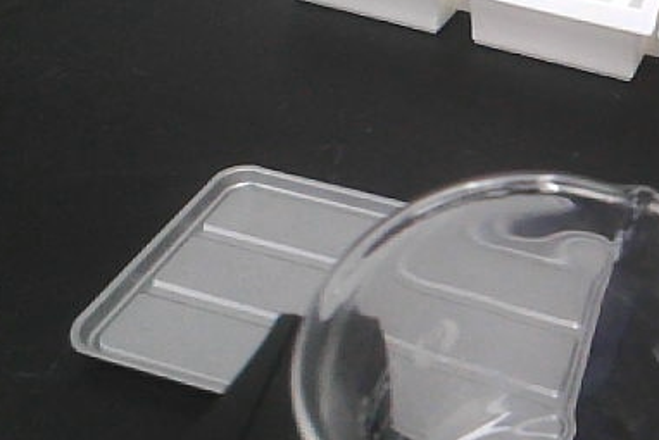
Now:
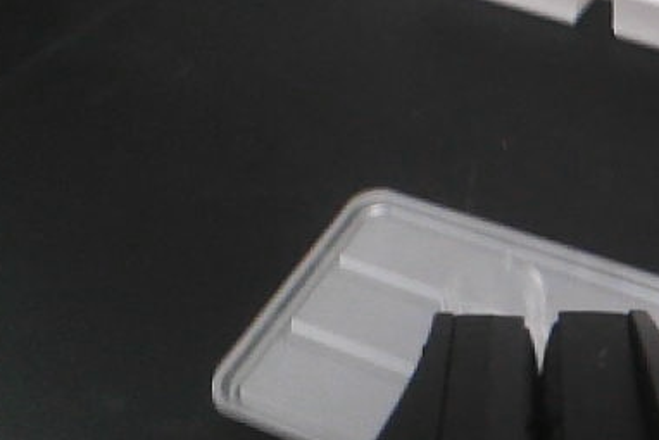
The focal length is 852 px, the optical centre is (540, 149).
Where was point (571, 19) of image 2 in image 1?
[434, 28]
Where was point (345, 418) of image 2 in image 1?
[209, 355]
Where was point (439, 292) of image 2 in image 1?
[300, 249]
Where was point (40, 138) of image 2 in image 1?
out of view
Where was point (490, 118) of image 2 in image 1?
[355, 109]
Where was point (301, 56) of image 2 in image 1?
[169, 60]
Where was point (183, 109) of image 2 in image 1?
[48, 106]
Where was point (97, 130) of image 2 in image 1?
out of view
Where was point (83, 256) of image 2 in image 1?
out of view
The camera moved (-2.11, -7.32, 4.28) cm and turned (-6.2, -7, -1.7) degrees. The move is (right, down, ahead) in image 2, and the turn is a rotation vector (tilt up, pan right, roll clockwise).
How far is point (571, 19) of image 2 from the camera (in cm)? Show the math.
Same point in image 1: (434, 28)
Lens distortion: small
Corrected for the turn = (434, 28) rotated by (6.2, 7, 1.7) degrees = (543, -68)
Disparity in y = -68 - 19 = -87 px
Pixels from centre = -68 - 149 = -217 px
Depth = (focal length * move down - pixels from centre * move ahead) / disparity = (852 * (-7.32) - (-217) * 4.28) / (-87) = (-6236.64 - (-928.76)) / (-87) = -5307.88 / (-87) = 61.0 cm
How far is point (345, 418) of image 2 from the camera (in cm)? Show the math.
Same point in image 1: (209, 355)
Lens distortion: small
Corrected for the turn = (209, 355) rotated by (6.2, 7, 1.7) degrees = (325, 246)
Disparity in y = 246 - 418 = -172 px
Pixels from centre = 246 - 149 = 97 px
Depth = (focal length * move down - pixels from centre * move ahead) / disparity = (852 * (-7.32) - 97 * 4.28) / (-172) = (-6236.64 - 415.16) / (-172) = -6651.8 / (-172) = 38.7 cm
